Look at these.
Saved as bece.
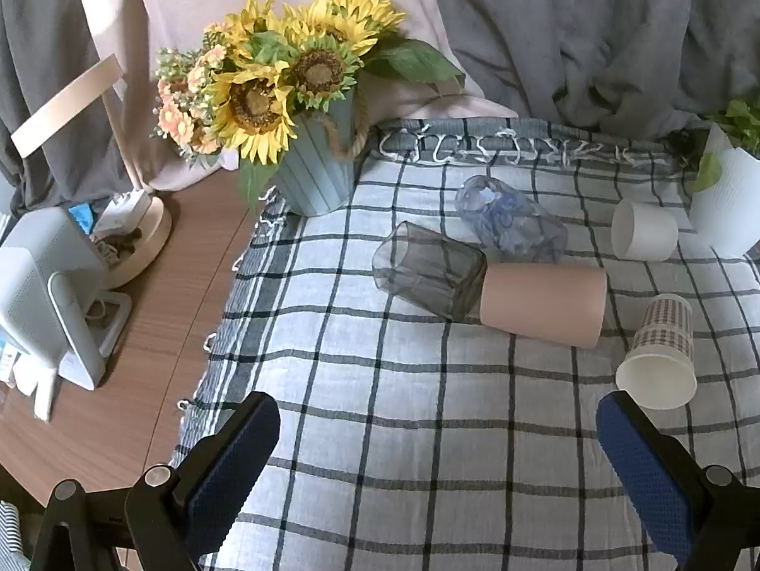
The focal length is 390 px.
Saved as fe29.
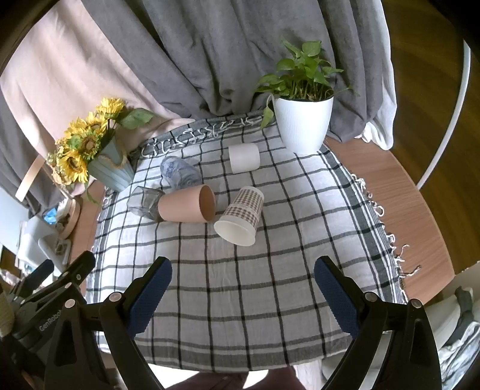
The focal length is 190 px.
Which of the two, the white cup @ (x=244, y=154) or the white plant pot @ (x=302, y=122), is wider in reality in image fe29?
The white plant pot
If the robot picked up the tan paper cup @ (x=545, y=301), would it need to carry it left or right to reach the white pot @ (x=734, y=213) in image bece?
Right
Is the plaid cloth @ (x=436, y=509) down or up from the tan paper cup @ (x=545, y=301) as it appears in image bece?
Down
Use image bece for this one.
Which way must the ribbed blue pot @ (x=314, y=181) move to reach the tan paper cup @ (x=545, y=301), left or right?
Right
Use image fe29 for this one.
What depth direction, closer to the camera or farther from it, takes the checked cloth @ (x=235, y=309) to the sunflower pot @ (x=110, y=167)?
Farther
